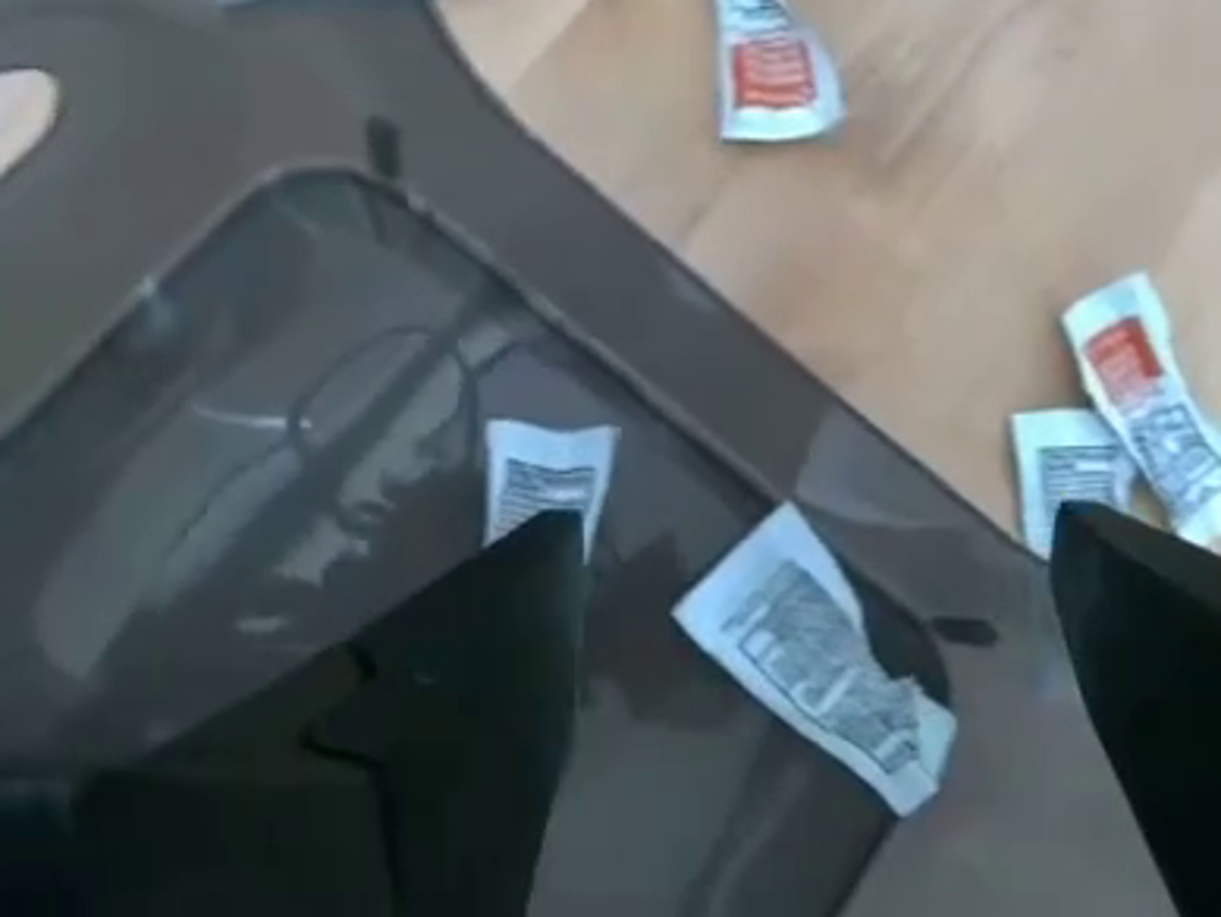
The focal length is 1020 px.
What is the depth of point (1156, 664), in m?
0.09
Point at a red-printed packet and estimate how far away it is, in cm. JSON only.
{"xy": [783, 86], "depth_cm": 21.8}
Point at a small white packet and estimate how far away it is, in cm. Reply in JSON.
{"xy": [767, 613], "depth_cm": 19.7}
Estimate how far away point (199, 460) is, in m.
0.18
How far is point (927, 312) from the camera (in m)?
0.22
